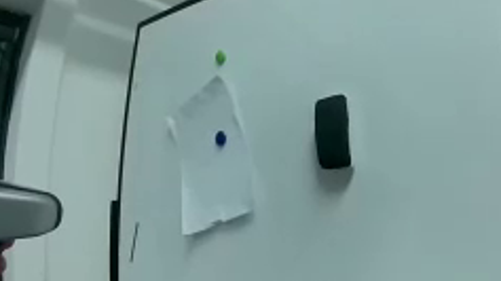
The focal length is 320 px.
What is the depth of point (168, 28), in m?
0.861
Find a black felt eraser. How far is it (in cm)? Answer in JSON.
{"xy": [330, 110], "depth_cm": 49.0}
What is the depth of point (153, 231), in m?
0.780
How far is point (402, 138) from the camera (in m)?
0.457
